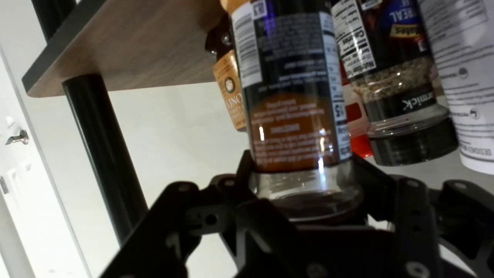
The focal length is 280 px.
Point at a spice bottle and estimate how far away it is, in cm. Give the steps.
Position in the image: (285, 44)
Edges: (246, 114), (342, 98)
Span in the image = sqrt((342 - 246)**2 + (114 - 98)**2) = 97 px
Actual span ~ 4.4 cm
Depth = focal length * actual span / span in the image = 280 * 4.4 / 97 = 12.7 cm
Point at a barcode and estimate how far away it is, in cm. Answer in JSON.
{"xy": [244, 31], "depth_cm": 12.7}
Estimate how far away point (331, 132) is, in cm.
12.2
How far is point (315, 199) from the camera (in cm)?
12.1
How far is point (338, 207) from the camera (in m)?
0.120
